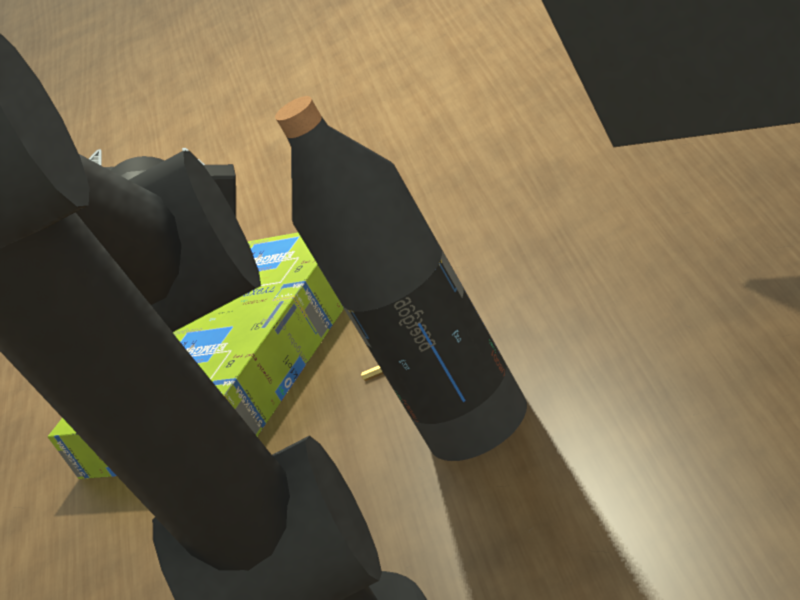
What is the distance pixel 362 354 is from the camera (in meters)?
1.586

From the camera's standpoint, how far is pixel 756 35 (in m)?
1.290

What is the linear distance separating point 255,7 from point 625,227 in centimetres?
117.6

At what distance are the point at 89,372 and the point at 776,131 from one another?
2.637 ft

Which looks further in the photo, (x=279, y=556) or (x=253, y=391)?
(x=253, y=391)

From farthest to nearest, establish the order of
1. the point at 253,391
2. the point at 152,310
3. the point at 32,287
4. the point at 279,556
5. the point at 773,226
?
the point at 253,391 → the point at 773,226 → the point at 279,556 → the point at 152,310 → the point at 32,287

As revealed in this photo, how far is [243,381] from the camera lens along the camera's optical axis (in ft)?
5.080

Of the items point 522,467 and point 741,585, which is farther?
point 522,467

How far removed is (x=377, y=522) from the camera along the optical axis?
1360mm

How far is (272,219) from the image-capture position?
6.323ft

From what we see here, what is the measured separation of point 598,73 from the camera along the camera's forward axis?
1.391 metres

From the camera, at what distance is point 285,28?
96.03 inches

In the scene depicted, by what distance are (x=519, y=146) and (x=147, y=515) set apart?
1.796ft

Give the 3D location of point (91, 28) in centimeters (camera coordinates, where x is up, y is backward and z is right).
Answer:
(45.5, -292.0, -51.7)

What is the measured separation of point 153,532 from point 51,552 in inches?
17.89

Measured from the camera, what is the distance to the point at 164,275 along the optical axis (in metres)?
1.119

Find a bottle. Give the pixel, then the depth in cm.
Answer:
(398,289), 129.3 cm

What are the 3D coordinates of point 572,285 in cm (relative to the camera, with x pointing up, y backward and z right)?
(1.3, -150.9, 15.0)
